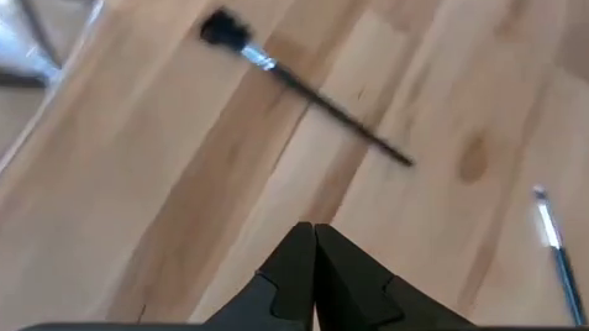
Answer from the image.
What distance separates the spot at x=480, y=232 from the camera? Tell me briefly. The depth is 0.247 meters.
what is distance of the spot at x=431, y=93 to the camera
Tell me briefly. Roughly 0.264 meters from the viewpoint.
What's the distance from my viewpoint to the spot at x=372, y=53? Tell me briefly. That's 0.263 meters.
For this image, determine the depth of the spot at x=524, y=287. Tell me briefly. 0.244 meters or so.
